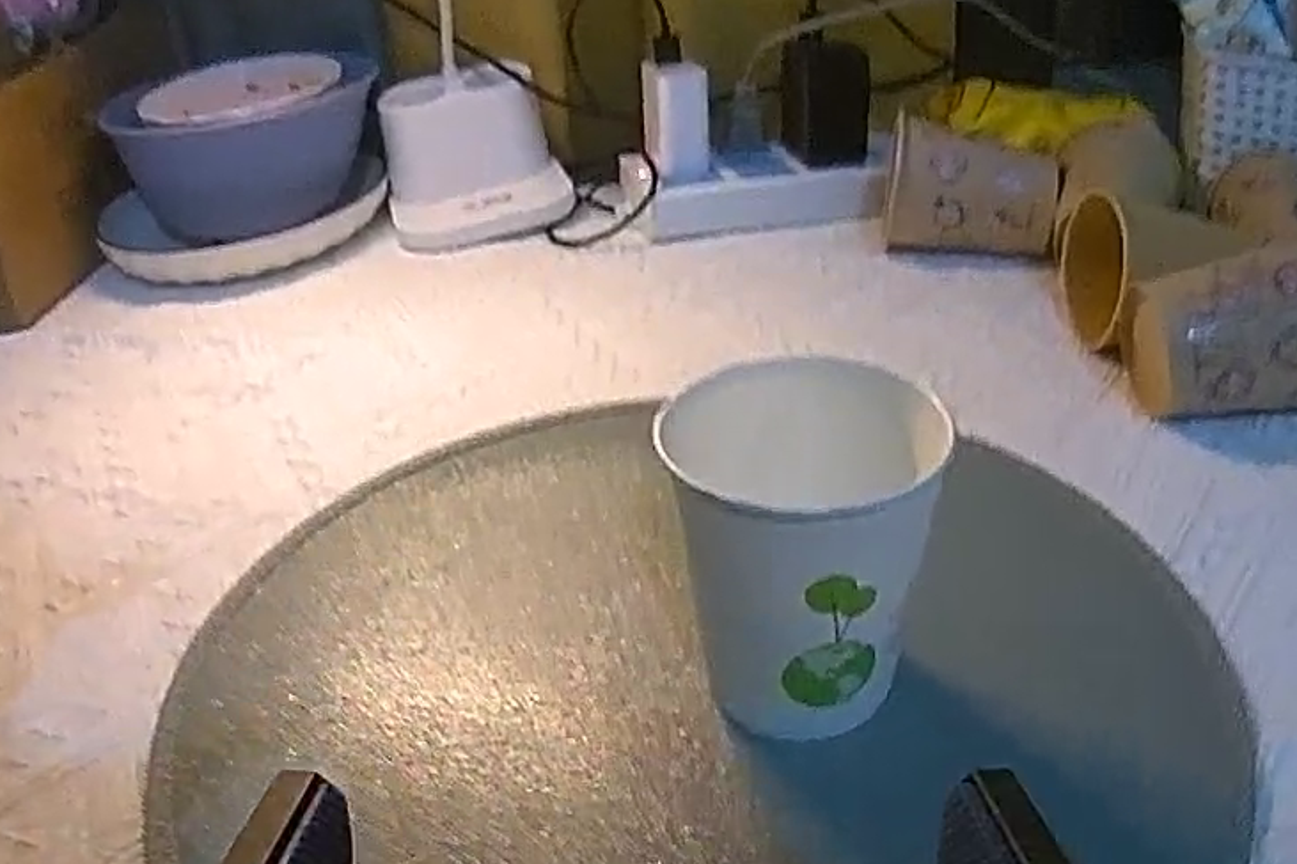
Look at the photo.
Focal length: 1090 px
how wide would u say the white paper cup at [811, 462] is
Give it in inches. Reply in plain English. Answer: To fit around the white paper cup at [811, 462], the fingers should spread 2.3 in.
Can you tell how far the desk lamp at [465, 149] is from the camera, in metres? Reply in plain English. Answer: Along the camera's viewing axis, the desk lamp at [465, 149] is 0.594 m out.
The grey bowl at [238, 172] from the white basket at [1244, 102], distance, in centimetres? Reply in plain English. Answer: The distance from the grey bowl at [238, 172] to the white basket at [1244, 102] is 52.9 cm.
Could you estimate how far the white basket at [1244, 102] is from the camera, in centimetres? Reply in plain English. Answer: Looking through the camera, the white basket at [1244, 102] is about 47.7 cm away.
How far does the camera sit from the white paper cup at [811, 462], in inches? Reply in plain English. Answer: From where the picture was taken, the white paper cup at [811, 462] is about 11.4 in away.
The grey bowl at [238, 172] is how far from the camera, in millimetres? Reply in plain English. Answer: The z-distance from the camera to the grey bowl at [238, 172] is 533 mm.
